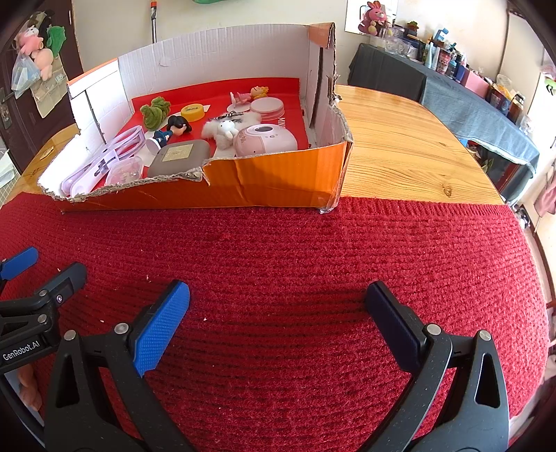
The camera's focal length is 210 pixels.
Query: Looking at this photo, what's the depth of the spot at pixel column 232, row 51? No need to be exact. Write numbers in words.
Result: two hundred one millimetres
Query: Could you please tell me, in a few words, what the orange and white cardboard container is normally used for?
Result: Holding or storing items
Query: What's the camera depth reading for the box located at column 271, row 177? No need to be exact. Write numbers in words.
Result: one hundred eight millimetres
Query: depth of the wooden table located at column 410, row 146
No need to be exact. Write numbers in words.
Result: two hundred ten millimetres
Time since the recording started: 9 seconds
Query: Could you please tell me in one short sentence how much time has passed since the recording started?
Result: 9 seconds have passed since the recording started.
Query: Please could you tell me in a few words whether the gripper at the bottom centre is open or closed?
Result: It is open
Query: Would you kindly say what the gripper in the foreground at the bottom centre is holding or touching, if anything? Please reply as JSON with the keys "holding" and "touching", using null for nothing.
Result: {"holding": null, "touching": null}
